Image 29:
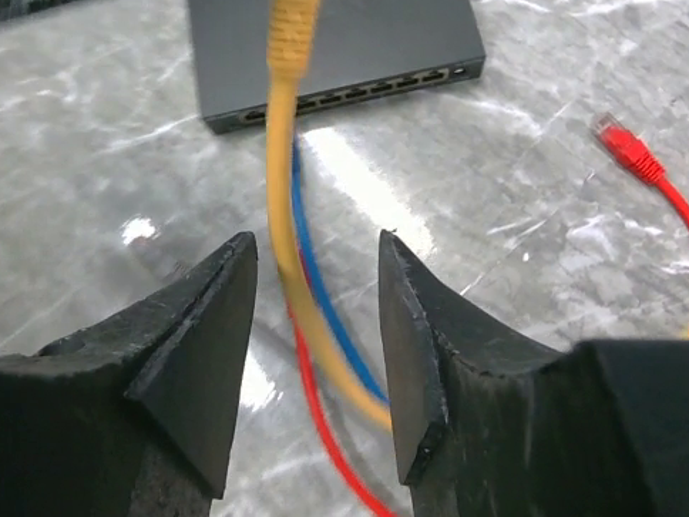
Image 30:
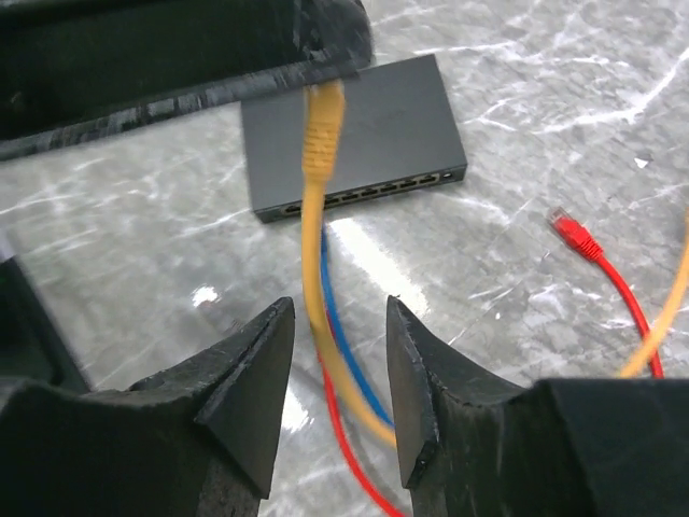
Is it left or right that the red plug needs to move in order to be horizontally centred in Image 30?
left
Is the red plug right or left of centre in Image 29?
right
